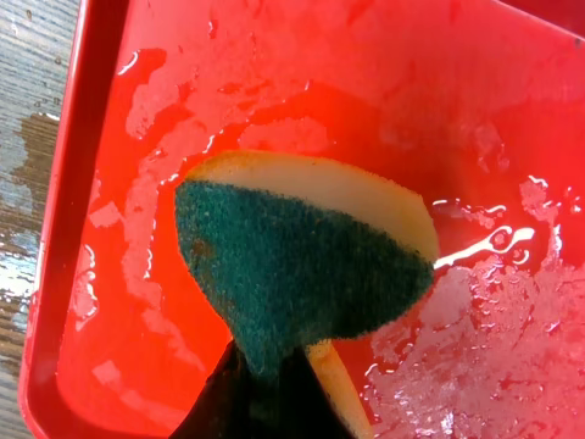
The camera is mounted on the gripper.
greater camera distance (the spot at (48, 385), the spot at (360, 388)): the spot at (360, 388)
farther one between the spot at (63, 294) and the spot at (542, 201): the spot at (542, 201)
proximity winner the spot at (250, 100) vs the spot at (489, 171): the spot at (250, 100)
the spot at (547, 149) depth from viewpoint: 0.215 metres
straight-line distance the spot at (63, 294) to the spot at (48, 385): 0.054 metres
